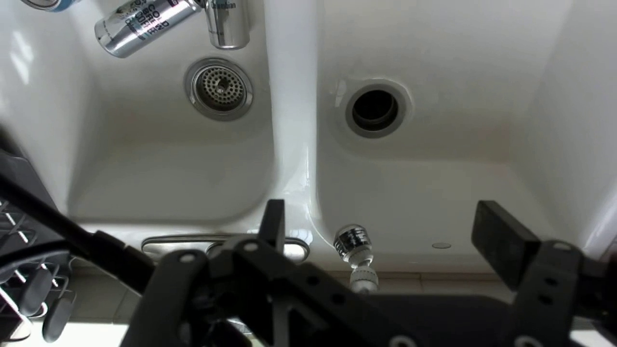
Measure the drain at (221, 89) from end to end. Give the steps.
Actual span: about 11.2 cm
Opposite edges: (185, 89), (251, 89)
Apparent span = 251 - 185 = 66 px
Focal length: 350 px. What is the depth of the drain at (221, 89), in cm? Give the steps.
Distance = focal length * actual span / apparent span = 350 * 11.2 / 66 = 59.4 cm
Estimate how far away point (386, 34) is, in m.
0.592
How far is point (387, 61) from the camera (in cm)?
62.2
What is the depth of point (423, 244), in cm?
56.4
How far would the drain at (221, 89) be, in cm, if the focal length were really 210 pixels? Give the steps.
Distance = focal length * actual span / apparent span = 210 * 11.2 / 66 = 35.6 cm
